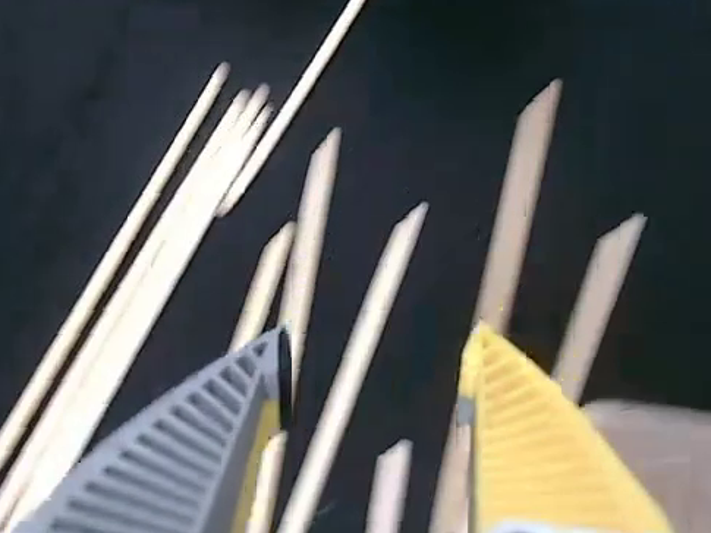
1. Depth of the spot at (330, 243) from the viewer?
26.8cm
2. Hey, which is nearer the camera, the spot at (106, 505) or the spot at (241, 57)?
the spot at (106, 505)
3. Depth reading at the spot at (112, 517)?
8.2cm
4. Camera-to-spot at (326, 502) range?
25.2cm
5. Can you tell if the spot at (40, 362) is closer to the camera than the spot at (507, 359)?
no
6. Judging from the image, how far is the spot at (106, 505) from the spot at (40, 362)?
18.3cm
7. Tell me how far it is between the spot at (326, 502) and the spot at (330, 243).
9.8cm
